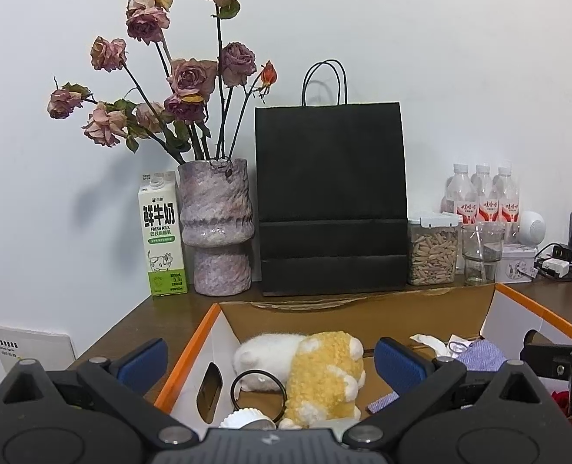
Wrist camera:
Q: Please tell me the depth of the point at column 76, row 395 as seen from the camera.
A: 2.9 inches
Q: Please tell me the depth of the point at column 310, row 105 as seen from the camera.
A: 24.6 inches
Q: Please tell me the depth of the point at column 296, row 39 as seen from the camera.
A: 23.7 inches
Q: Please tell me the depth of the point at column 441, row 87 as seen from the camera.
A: 23.8 inches
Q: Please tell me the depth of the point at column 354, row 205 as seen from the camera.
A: 21.2 inches
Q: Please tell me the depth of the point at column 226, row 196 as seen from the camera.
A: 21.2 inches
